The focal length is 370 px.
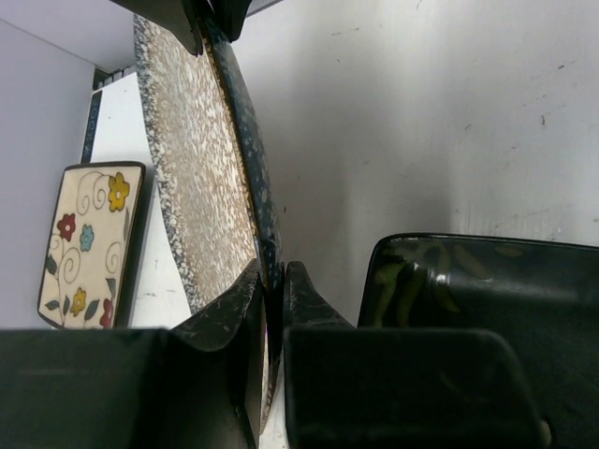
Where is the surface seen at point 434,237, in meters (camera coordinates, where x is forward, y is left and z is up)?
(0.194, -0.075, -0.005)

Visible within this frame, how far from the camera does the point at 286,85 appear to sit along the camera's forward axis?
1.009 feet

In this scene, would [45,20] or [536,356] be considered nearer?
[536,356]

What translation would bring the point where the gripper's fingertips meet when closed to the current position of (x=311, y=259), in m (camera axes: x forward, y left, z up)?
(0.117, -0.019, -0.006)

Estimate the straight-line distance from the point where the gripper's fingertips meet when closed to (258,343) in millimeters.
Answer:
40

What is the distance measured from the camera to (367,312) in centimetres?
21.2

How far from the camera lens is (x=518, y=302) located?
17.6 cm

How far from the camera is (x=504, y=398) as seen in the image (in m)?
0.030

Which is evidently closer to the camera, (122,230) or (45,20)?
(122,230)

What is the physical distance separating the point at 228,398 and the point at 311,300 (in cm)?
3.5

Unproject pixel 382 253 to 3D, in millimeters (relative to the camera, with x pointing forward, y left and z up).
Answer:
(208, -51, -14)

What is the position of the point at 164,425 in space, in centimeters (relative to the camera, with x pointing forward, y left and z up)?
(4.6, 1.6, -2.5)

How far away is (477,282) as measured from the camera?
18.7 centimetres

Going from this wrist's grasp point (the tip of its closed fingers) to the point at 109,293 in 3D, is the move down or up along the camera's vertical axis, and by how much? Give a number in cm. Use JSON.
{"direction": "down", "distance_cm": 5.7}

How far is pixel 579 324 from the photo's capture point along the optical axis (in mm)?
161

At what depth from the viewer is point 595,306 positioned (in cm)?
15.6

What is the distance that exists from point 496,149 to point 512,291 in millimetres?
80

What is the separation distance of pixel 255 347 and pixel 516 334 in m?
0.139

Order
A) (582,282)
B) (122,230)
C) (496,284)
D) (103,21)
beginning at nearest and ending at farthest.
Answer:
(582,282) → (496,284) → (122,230) → (103,21)

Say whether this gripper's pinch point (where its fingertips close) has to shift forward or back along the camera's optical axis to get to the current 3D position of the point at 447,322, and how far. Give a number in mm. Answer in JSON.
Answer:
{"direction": "forward", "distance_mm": 47}

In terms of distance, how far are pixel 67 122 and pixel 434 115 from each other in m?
0.525

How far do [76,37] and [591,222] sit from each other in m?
0.602

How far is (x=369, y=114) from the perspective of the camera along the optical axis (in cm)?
25.6

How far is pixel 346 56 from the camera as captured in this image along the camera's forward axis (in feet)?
0.901

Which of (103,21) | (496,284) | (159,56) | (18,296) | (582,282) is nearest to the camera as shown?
(582,282)

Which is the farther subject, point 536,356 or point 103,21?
point 103,21

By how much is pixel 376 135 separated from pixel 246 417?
20.4 centimetres
